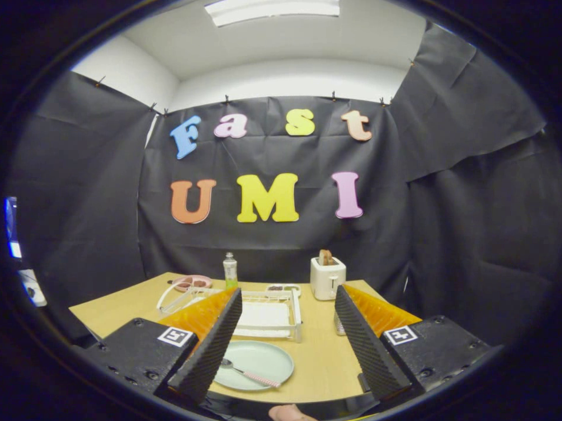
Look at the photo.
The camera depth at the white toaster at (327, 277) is 26.1 in.
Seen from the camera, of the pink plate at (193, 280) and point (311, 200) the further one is point (311, 200).
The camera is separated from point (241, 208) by 41.2 in.
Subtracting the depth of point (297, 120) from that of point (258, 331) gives -28.2 in.
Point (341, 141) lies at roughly 42.4 in from the camera.
